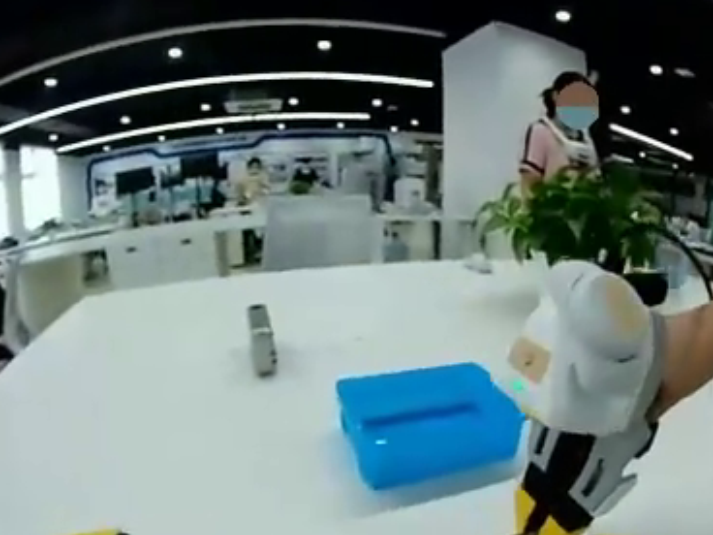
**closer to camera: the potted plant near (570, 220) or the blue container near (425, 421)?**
blue container

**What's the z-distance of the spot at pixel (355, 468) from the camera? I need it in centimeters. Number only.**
35

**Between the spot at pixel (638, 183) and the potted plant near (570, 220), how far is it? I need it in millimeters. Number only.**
186

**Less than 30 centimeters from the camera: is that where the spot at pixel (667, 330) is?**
yes

